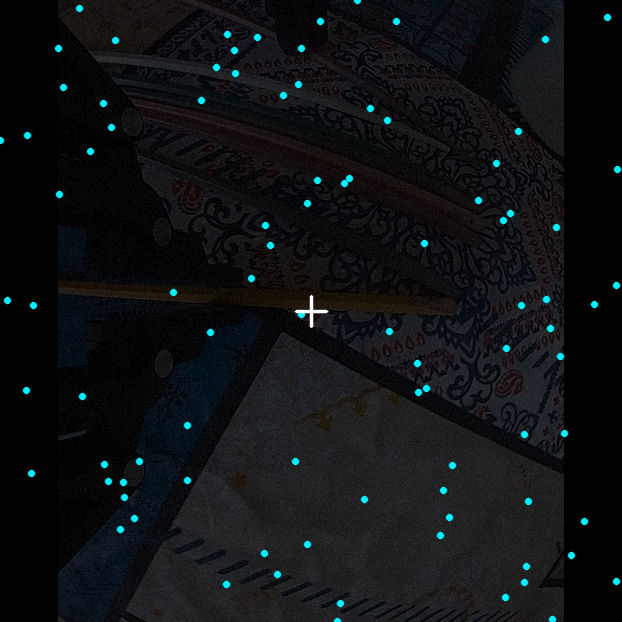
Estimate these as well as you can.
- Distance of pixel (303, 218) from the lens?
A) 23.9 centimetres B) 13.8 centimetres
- B)
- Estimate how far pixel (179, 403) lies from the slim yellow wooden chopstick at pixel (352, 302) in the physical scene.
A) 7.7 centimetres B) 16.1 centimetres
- A)
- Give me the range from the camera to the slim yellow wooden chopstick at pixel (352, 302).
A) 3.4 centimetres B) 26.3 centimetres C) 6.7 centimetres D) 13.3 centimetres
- D)
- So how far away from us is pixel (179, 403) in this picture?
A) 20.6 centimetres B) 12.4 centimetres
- B)
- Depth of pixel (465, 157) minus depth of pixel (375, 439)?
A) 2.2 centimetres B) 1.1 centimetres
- A)
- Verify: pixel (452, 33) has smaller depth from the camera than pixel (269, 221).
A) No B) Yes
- A)
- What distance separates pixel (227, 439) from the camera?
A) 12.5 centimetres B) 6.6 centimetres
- A)
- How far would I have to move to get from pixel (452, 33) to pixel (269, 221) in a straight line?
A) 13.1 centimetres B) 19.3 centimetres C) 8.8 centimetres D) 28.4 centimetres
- B)
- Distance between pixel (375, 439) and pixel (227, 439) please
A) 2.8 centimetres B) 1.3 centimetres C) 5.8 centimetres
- C)
